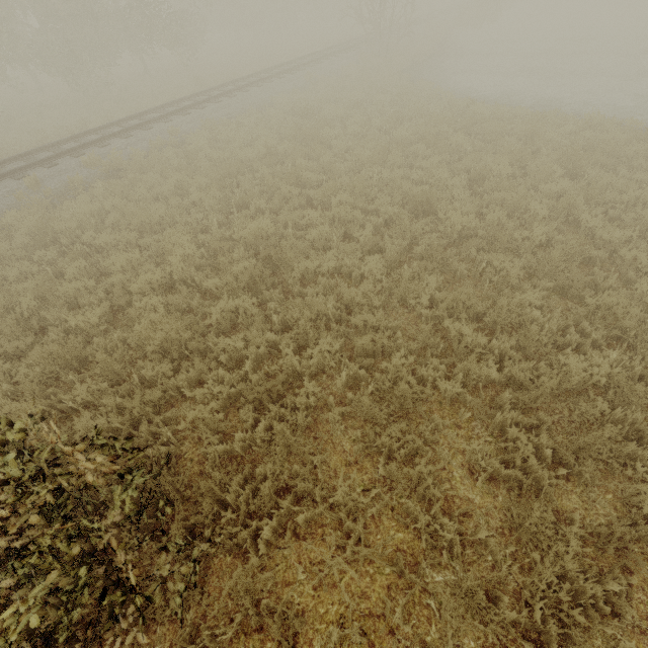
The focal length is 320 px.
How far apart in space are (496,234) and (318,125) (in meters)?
9.70

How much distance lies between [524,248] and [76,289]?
9.00m

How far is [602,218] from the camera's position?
22.8ft

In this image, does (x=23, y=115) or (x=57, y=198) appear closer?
(x=57, y=198)

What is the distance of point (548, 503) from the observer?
3.68 meters

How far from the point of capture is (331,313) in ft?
18.7

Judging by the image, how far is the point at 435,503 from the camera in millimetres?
3654

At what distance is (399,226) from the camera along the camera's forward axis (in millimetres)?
6906

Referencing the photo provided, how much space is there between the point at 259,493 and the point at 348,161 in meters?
10.1

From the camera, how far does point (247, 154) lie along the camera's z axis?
10.9 metres

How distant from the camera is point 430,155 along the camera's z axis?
10055mm

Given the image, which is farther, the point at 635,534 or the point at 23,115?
the point at 23,115

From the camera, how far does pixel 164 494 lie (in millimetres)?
3768

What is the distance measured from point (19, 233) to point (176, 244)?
4.77m

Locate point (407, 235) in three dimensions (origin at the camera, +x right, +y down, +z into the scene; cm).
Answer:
(183, -194, 711)

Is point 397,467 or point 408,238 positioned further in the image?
point 408,238

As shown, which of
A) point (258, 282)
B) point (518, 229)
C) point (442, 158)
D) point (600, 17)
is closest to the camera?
point (258, 282)

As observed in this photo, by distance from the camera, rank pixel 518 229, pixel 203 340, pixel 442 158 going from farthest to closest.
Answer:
pixel 442 158
pixel 518 229
pixel 203 340

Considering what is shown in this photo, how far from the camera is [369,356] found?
5.23m

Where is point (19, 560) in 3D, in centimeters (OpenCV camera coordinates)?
(-244, 190, 260)

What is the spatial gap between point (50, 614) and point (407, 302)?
18.0 ft

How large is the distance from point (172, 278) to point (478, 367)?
19.6 ft

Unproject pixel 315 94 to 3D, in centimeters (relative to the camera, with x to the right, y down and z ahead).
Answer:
(-45, -1203, 1700)
